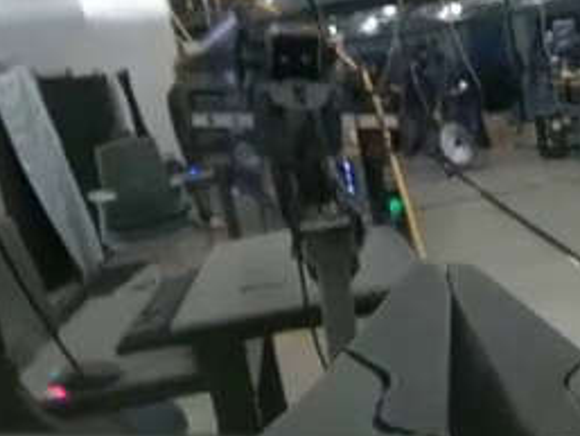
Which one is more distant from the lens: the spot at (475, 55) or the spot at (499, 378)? The spot at (475, 55).
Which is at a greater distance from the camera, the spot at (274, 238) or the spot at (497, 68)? The spot at (497, 68).
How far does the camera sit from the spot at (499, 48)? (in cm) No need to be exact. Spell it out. Six hundred five centimetres.
